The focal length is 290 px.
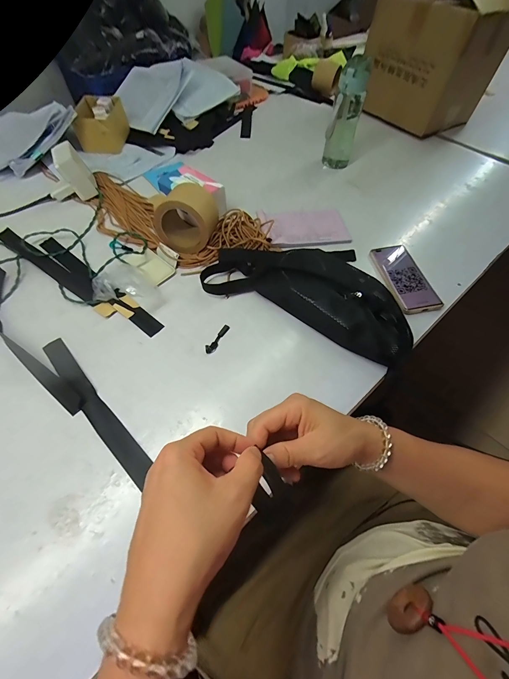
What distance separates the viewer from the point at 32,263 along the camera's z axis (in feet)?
1.82

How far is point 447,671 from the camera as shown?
0.17 metres

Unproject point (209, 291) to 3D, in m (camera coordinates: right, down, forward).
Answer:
(-0.083, -0.087, 0.528)

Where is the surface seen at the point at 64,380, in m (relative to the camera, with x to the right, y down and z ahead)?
(-0.289, 0.063, 0.442)

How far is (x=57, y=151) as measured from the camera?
60.5 centimetres

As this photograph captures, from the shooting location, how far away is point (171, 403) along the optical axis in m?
0.43

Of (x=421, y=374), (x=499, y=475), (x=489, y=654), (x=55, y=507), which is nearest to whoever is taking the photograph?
(x=489, y=654)

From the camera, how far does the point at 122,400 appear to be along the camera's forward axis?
1.406ft

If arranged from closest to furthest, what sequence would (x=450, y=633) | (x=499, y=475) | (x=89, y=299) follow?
(x=450, y=633) → (x=499, y=475) → (x=89, y=299)

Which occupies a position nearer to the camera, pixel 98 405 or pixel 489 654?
pixel 489 654

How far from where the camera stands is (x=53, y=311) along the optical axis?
0.51 meters

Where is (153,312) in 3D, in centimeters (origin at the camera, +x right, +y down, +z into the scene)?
(-17.9, -4.8, 51.4)

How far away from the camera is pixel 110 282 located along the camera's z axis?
0.50 m

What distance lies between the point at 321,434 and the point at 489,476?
18.4 centimetres

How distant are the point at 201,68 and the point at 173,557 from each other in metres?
1.10

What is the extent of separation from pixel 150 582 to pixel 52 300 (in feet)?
1.67

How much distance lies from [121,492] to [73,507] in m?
0.06

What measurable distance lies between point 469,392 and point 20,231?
2094 mm

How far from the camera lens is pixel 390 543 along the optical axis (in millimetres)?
343

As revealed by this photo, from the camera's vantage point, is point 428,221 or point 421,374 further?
point 421,374

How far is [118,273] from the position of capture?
51.5 cm

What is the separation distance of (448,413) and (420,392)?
0.19 meters

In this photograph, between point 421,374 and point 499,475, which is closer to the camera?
point 499,475
